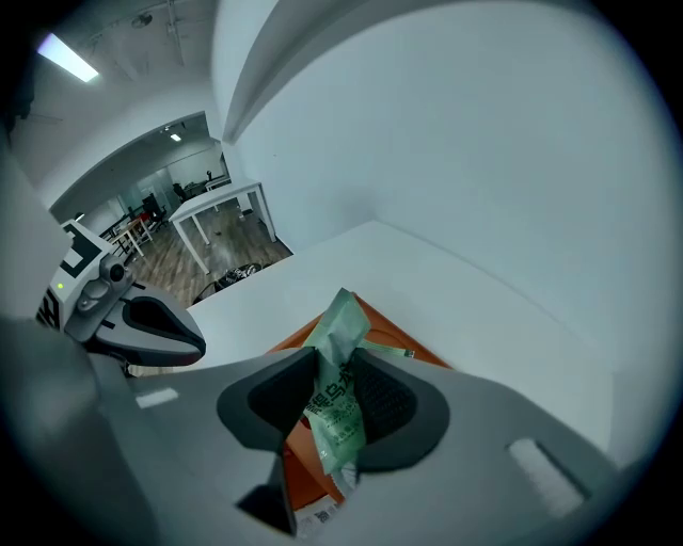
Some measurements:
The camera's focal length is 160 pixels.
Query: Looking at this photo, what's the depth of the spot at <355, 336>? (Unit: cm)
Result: 10.4 cm
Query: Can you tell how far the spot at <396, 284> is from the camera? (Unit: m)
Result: 0.293 m
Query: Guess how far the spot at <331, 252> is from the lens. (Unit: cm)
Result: 38.6 cm
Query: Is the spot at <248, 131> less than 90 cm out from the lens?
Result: nope
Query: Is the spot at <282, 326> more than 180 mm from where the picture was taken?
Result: yep
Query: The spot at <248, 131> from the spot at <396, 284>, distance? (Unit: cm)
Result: 200.6 cm
